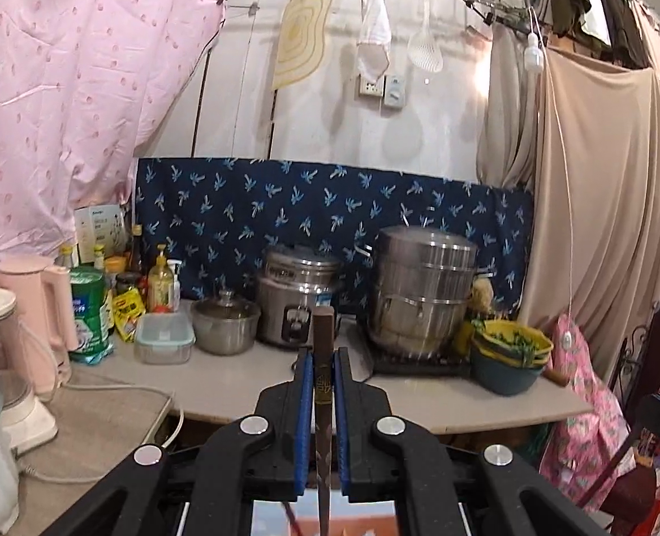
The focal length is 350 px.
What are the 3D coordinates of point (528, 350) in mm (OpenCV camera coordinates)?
(483, 200, 730)

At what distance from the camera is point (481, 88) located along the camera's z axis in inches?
47.49

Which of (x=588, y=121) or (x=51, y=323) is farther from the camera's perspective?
(x=588, y=121)

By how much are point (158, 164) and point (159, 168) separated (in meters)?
0.014

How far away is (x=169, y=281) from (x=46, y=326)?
519 millimetres

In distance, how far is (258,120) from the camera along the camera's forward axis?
116.7 centimetres

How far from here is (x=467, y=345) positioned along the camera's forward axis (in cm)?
94.2

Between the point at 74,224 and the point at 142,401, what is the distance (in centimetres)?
61.7

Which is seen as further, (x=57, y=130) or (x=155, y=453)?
(x=57, y=130)

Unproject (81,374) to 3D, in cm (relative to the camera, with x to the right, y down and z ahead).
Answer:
(-52.5, 22.6, 57.3)

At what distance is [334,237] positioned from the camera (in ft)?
3.797

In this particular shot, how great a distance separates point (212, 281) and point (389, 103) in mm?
920

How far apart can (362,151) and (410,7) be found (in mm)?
689

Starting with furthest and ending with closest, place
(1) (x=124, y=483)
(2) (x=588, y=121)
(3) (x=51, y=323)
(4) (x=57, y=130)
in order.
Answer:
1. (2) (x=588, y=121)
2. (4) (x=57, y=130)
3. (3) (x=51, y=323)
4. (1) (x=124, y=483)

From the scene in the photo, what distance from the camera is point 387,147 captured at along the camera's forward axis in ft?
4.028

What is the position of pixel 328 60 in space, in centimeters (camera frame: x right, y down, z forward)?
(-0.1, -77.9, 114.0)

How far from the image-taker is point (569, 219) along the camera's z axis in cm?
104.5

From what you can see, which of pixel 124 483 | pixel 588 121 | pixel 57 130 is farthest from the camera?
pixel 588 121

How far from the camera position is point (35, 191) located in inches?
21.78

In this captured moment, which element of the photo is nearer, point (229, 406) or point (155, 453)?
point (155, 453)

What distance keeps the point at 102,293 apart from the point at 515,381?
1036 millimetres

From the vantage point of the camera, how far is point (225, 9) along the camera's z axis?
1.044 m

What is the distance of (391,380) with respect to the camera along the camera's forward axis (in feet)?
2.778
